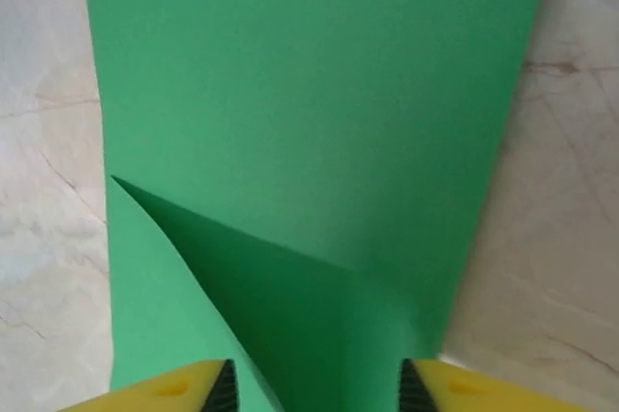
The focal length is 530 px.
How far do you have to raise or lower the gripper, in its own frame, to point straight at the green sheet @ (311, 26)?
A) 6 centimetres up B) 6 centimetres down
A)
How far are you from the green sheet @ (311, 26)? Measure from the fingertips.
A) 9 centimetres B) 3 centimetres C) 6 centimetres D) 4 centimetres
C)
